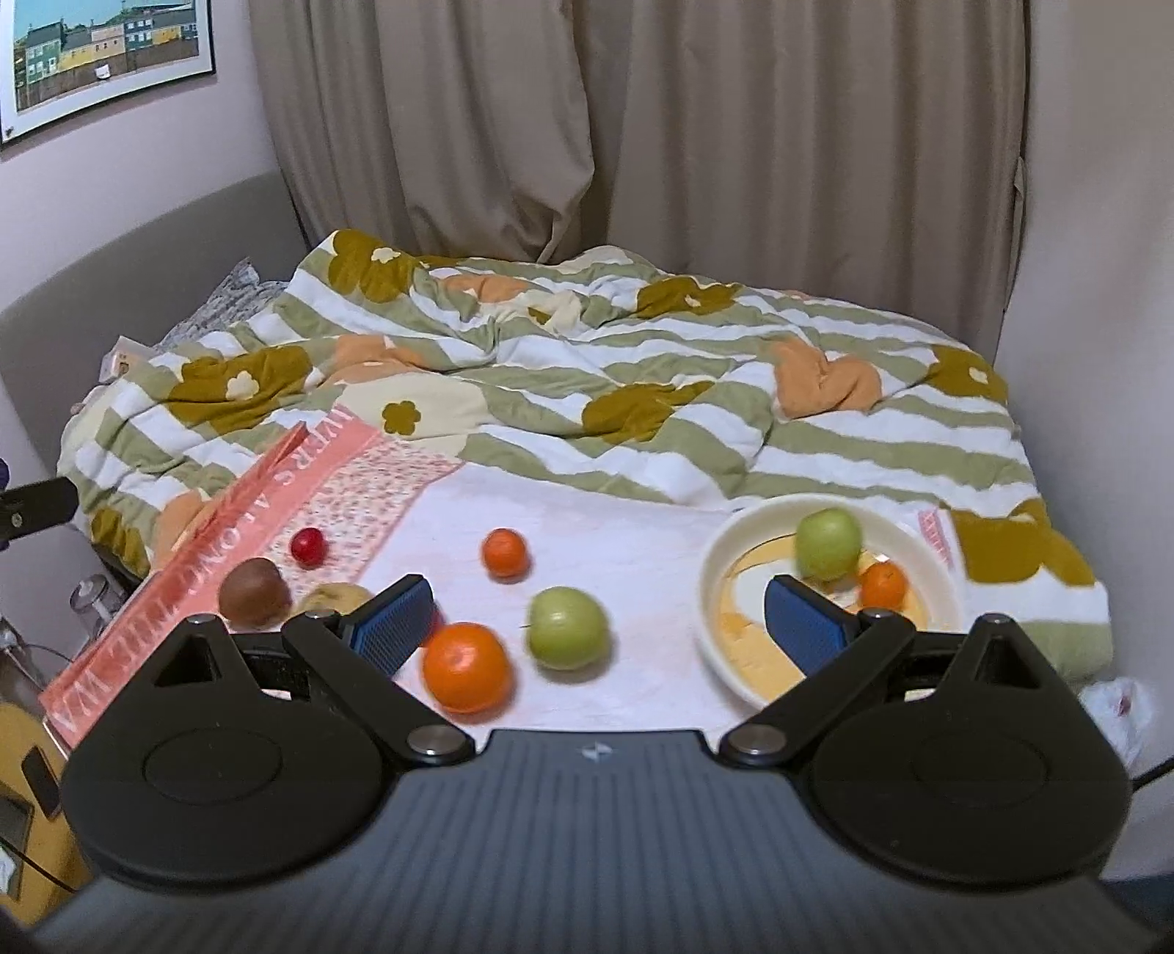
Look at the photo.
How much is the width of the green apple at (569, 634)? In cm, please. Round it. 5
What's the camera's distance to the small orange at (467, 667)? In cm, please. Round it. 30
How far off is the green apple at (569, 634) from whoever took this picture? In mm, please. 320
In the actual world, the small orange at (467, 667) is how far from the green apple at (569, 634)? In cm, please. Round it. 7
